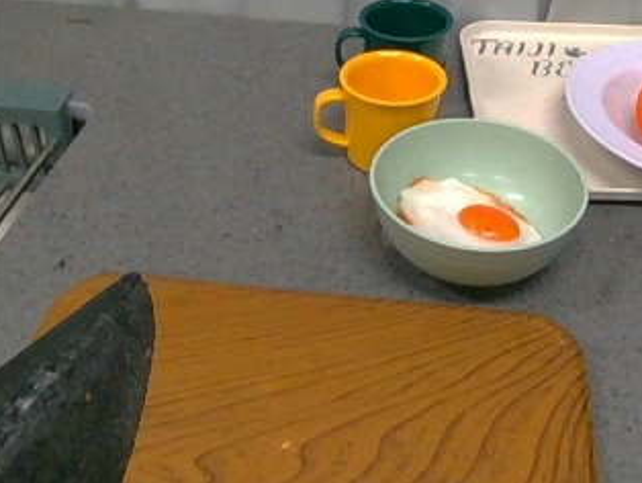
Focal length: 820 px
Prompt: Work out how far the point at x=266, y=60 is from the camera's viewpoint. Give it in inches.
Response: Approx. 28.9 in.

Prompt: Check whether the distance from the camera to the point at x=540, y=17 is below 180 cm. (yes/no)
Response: Yes.

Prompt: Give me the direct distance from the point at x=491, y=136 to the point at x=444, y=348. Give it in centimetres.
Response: Approx. 16.7 cm.

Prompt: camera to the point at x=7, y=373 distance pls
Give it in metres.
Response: Approx. 0.084 m.

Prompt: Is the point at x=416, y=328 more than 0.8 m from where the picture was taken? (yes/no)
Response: No.

